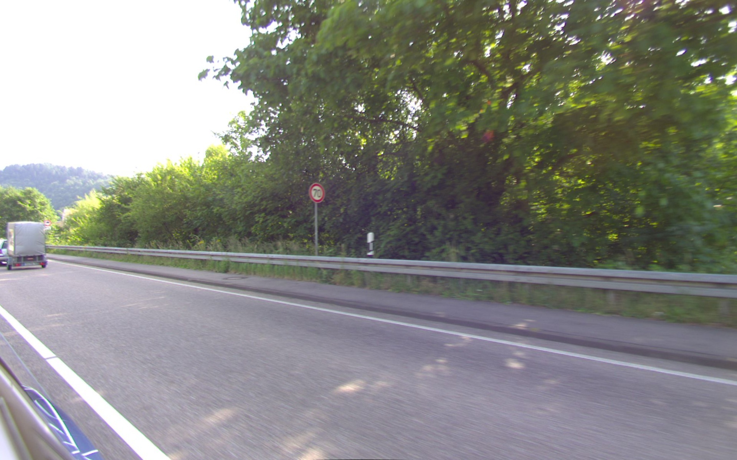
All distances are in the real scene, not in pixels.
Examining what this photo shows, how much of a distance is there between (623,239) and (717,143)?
9.06ft

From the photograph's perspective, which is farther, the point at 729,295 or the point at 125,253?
the point at 125,253

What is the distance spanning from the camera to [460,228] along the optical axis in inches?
358

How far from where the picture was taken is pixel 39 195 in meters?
72.6

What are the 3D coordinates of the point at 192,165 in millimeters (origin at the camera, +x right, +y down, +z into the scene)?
(-8807, -3185, 19805)

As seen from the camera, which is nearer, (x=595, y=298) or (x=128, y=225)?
(x=595, y=298)

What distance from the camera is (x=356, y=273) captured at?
1032cm

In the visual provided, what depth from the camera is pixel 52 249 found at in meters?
17.8

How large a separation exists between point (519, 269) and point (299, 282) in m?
5.86

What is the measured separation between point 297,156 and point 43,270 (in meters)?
14.6

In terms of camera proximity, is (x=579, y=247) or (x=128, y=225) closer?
(x=579, y=247)

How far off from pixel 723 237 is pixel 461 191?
20.7ft

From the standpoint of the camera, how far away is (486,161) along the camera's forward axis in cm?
923

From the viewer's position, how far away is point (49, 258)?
694 inches

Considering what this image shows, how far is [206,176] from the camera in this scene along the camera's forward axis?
68.5ft

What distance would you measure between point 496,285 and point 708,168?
17.7 feet

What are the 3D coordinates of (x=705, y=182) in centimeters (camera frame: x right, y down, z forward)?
(613, -80, 685)

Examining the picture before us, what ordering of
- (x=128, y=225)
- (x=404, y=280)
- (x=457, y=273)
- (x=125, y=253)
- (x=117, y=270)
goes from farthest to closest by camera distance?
(x=128, y=225), (x=125, y=253), (x=117, y=270), (x=404, y=280), (x=457, y=273)

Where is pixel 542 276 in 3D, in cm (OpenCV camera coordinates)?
(320, 82, 679)

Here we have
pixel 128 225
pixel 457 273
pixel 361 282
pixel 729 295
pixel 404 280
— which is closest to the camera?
pixel 729 295

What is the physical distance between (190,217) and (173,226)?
1426 mm

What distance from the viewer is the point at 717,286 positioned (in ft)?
17.3

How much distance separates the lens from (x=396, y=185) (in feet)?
32.3
